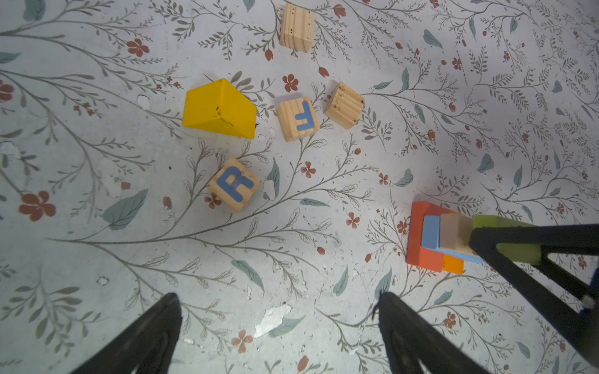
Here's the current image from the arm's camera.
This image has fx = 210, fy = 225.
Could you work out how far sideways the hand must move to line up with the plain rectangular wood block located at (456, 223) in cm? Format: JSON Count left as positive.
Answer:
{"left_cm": -14.9}
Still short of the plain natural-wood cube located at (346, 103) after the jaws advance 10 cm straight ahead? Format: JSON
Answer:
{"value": true}
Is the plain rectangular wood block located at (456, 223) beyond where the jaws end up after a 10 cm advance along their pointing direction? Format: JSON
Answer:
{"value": false}
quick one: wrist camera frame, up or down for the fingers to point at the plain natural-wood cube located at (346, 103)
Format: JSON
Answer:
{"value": "up"}
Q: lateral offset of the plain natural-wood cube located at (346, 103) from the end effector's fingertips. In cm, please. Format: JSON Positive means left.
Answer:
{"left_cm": -6.3}
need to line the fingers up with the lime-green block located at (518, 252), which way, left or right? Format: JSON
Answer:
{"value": "right"}
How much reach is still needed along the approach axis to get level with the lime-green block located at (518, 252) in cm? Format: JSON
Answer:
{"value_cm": 5.8}
